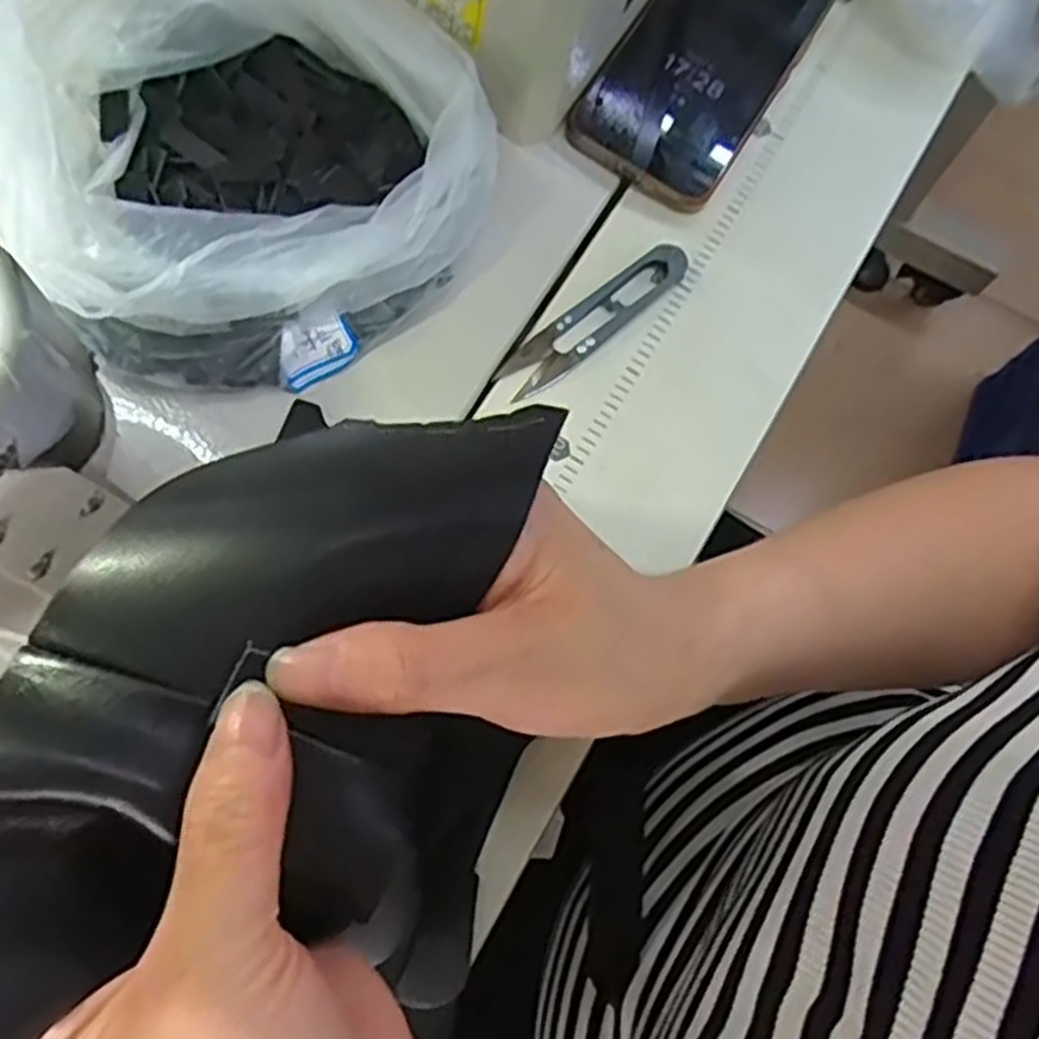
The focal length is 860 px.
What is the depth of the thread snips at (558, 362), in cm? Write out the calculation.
Endpoints: (495, 381), (674, 245)
Actual span: about 10.0 cm
Apparent span = sqrt((674 - 495)^2 + (381 - 245)^2) = 225 px
Distance = focal length * actual span / apparent span = 860 * 10.0 / 225 = 38.2 cm
